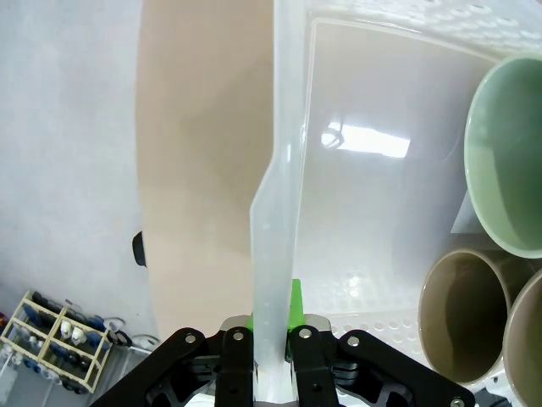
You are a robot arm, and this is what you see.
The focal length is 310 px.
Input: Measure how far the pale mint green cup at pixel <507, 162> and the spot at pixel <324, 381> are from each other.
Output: Approx. 17.0 cm.
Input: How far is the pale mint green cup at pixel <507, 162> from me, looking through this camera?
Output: Approx. 14.9 cm.
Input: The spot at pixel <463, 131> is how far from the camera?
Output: Approx. 15.9 cm.
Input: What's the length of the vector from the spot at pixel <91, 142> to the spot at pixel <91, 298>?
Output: Approx. 138.6 cm.
